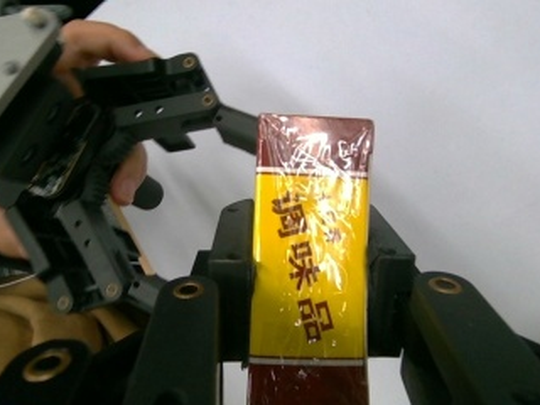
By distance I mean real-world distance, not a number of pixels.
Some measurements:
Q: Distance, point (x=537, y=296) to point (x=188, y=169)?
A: About 27.5 centimetres.
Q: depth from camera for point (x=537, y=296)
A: About 22.5 centimetres.
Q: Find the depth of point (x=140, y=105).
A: About 17.1 centimetres.
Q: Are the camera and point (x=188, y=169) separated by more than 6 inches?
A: Yes.
